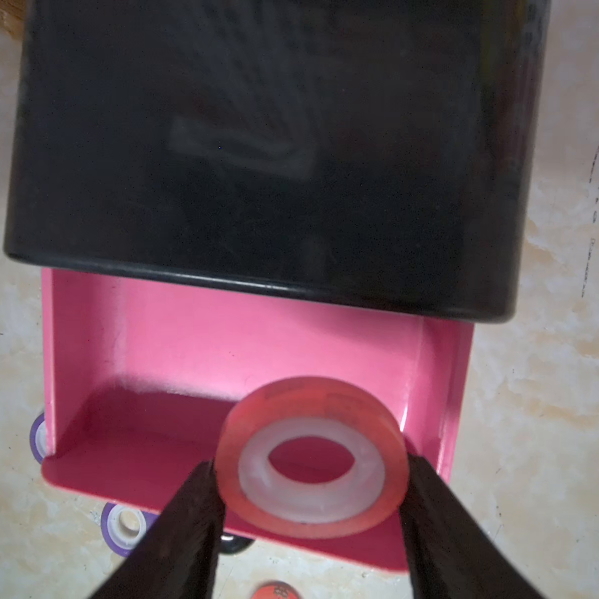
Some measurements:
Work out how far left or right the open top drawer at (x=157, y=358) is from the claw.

Left: 0.077 m

